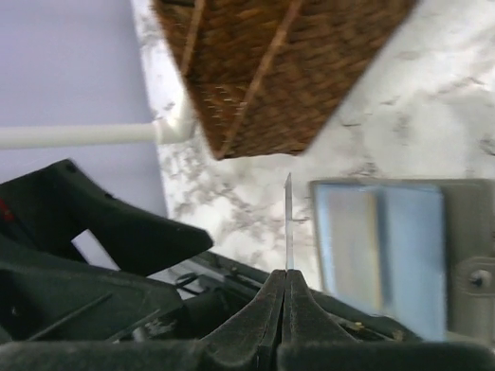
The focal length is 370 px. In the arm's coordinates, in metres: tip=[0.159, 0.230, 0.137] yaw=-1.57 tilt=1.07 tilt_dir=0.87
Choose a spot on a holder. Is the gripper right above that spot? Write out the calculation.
Holder: at (414, 248)
Spot straight below the gripper: (437, 235)
Offset right in the image ~ -0.019 m
Offset up in the image ~ -0.013 m
Image right, in the arm's axes = (cos(yaw), sin(yaw)) = (cos(-1.57), sin(-1.57)) = (0.001, -1.000)
Image up, in the arm's axes = (-sin(yaw), cos(yaw)) = (1.000, 0.001)
Move = offset right * image right + offset up * image up = -0.019 * (0.001, -1.000) + (-0.013) * (1.000, 0.001) = (-0.013, 0.019) m
Goal = tip + move = (0.159, 0.230) + (-0.013, 0.019) = (0.146, 0.249) m
Length of the move = sqrt((-0.013)**2 + 0.019**2) = 0.023 m
Lined up (within 0.02 m)? 0.023 >= 0.02, so no
